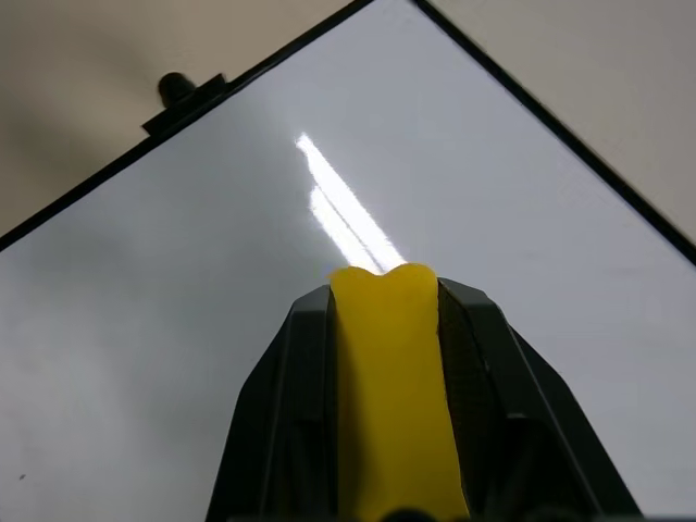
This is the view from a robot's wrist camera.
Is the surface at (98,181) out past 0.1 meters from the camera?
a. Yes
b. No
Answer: a
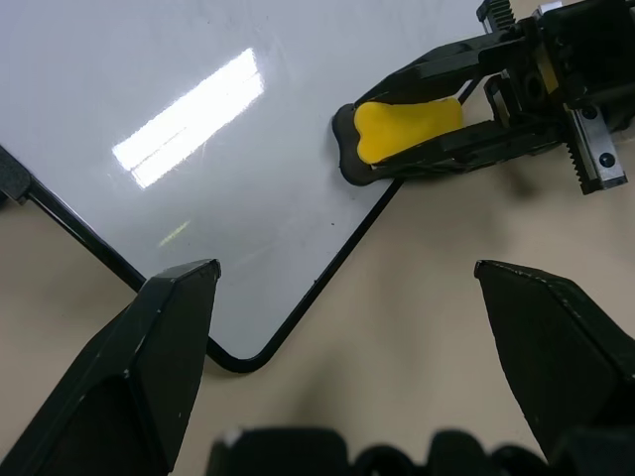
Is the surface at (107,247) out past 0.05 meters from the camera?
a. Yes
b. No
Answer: a
